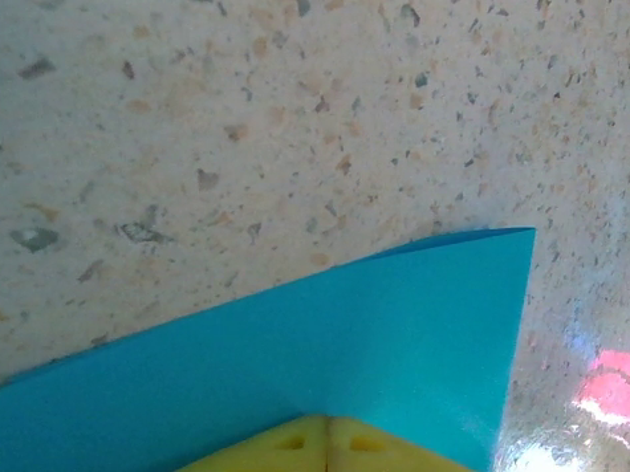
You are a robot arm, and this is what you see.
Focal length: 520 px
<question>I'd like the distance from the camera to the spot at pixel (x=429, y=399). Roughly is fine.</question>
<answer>0.11 meters</answer>
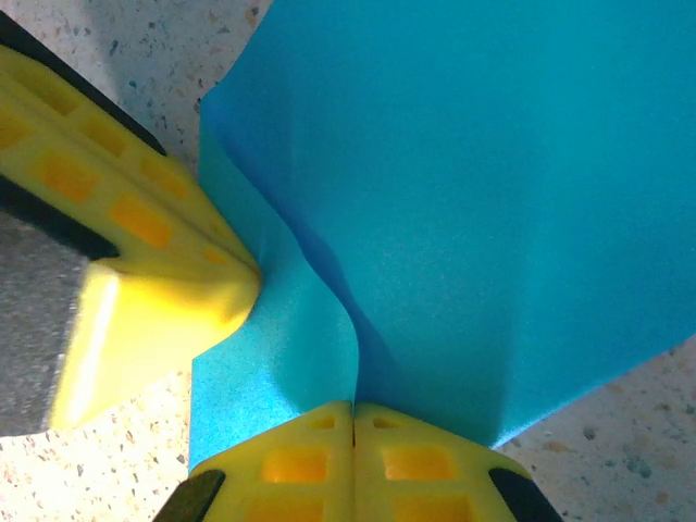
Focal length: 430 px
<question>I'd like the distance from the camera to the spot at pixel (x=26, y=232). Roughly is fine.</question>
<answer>0.05 meters</answer>
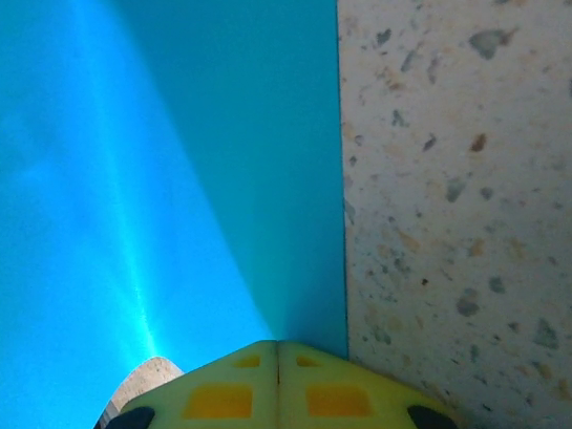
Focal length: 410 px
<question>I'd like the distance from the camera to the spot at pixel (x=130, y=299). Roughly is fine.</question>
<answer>0.14 meters</answer>
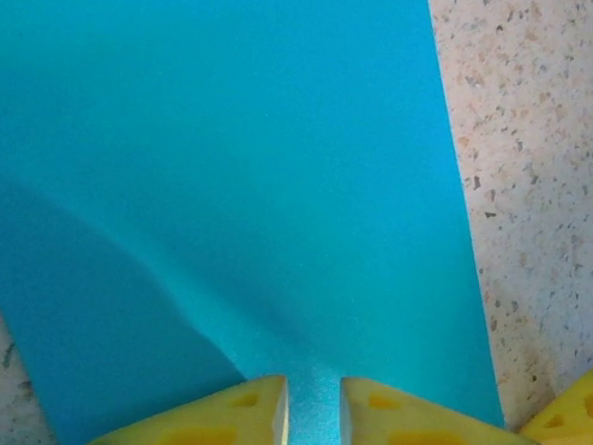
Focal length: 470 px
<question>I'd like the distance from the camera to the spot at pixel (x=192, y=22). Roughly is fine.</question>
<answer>0.08 meters</answer>
